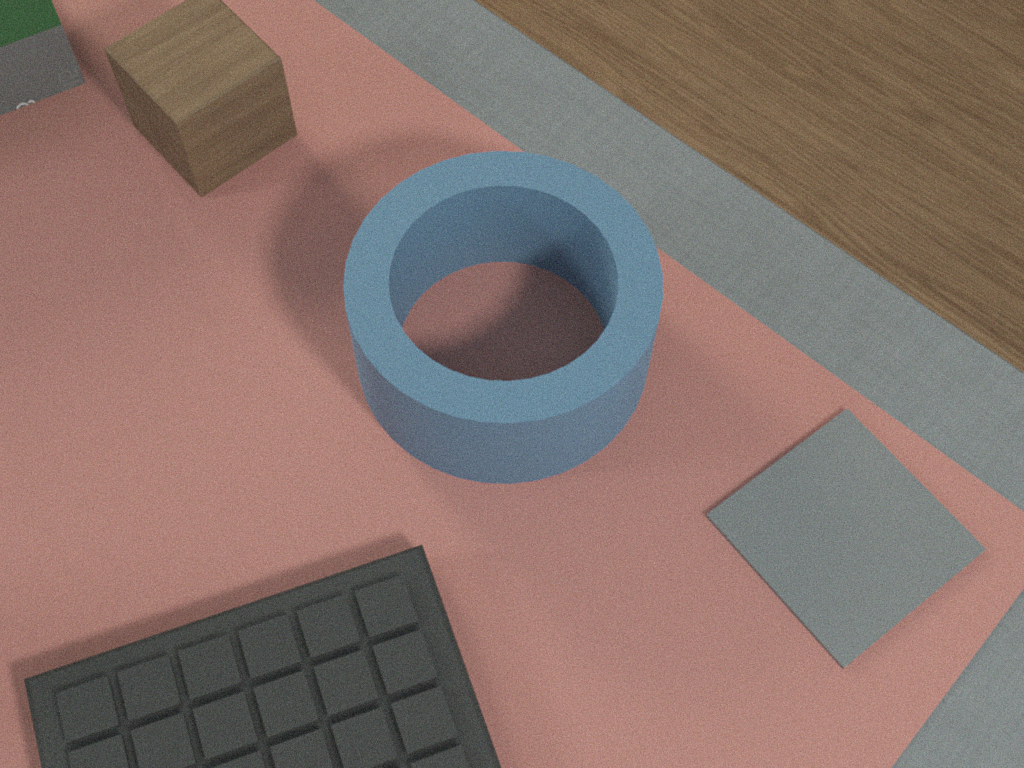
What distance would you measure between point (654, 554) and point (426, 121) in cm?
20.0

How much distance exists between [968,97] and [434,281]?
4.271 feet

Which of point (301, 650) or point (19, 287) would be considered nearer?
point (301, 650)

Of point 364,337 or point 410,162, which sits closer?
point 364,337

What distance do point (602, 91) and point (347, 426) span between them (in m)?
0.179

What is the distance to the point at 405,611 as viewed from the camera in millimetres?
413

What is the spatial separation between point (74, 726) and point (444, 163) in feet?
0.716

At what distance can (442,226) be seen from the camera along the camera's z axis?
0.462m

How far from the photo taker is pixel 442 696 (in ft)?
1.316

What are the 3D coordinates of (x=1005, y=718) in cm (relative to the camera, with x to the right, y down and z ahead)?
(15.7, 10.6, 41.8)

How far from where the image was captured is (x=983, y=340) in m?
1.448

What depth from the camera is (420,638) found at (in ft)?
1.343

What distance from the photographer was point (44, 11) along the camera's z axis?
49.2cm

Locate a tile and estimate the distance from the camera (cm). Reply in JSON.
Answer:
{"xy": [845, 536], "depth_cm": 44.2}

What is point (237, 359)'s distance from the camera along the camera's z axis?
47.4 cm

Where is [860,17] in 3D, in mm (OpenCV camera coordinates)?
(442, -465, 1665)

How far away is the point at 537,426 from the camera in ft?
1.360

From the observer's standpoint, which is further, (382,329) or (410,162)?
(410,162)
